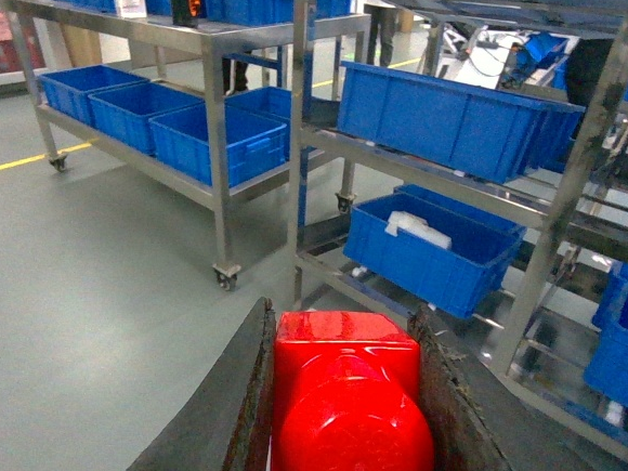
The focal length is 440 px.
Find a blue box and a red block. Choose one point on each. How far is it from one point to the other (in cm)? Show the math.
Blue box: pixel (476, 130), depth ~ 91.4 cm
Red block: pixel (347, 367), depth ~ 8.4 cm
Gap across the image ~ 43.5 cm
Depth gap = 91.4 - 8.4 = 83.0 cm
Distance = sqrt(gap across the image**2 + depth gap**2) = sqrt(43.5**2 + 83.0**2) = 93.7 cm
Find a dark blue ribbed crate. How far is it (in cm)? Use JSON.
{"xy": [67, 89], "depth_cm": 200.2}
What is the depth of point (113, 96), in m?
2.02
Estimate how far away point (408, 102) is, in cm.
100.3
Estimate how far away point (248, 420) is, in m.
0.07
